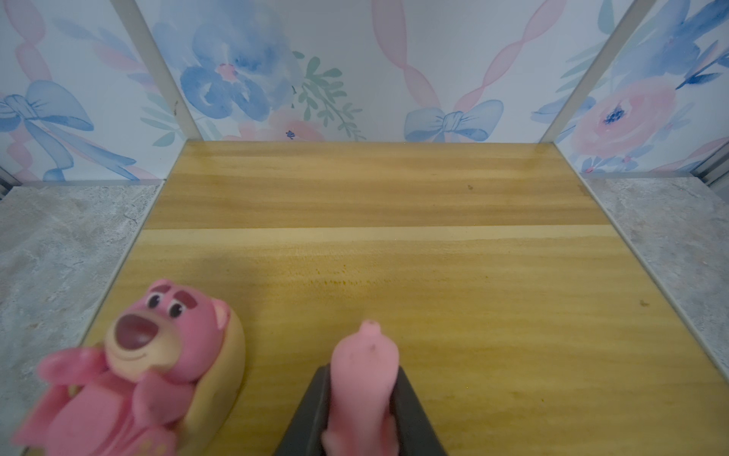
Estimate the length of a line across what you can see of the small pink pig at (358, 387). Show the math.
Real size ≈ 1.9 cm
Endpoints: (330, 387), (393, 388)
Size in pixels = sqrt((393 - 330)^2 + (388 - 387)^2) = 63 px
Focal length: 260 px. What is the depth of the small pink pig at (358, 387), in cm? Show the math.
Distance = focal length * real size / size in pixels = 260 * 1.9 / 63 = 7.8 cm
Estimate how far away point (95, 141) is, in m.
0.358
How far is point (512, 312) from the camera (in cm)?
12.9
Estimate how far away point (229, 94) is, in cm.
32.4
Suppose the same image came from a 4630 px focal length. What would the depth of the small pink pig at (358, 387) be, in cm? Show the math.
Distance = focal length * real size / size in pixels = 4630 * 1.9 / 63 = 139.6 cm
